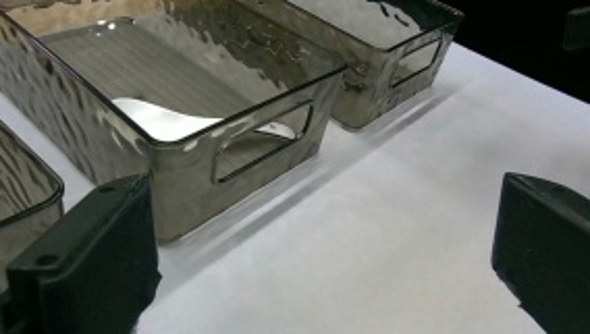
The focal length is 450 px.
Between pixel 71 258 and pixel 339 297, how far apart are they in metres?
0.205

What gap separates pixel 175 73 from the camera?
1.274 feet

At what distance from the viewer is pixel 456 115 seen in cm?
43.4

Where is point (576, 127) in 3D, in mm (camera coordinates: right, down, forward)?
(289, -41, 463)

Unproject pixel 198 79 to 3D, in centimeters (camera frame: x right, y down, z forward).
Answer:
(-8.3, -7.5, 38.8)

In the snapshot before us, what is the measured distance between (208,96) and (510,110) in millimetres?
304

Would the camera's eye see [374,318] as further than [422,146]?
No

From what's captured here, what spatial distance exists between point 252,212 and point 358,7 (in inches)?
12.01

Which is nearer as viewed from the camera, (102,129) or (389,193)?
(102,129)

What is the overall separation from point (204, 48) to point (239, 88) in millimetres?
49

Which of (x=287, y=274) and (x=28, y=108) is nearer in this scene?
(x=287, y=274)

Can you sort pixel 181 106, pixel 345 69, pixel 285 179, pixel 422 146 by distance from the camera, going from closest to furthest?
pixel 345 69 → pixel 285 179 → pixel 181 106 → pixel 422 146

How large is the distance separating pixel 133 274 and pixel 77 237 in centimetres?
1.8

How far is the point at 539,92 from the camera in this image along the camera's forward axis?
0.509 meters

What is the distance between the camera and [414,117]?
0.415 meters

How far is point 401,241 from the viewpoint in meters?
0.295

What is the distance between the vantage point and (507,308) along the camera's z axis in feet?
0.887

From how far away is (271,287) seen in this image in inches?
9.82

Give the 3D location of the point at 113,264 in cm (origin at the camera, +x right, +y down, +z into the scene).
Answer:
(-3.1, 1.7, 7.6)

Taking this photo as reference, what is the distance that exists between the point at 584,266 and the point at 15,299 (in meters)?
0.088

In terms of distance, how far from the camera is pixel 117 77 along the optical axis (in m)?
0.368

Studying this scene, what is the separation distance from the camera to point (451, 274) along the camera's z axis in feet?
0.922

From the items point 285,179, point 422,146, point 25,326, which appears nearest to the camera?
point 25,326
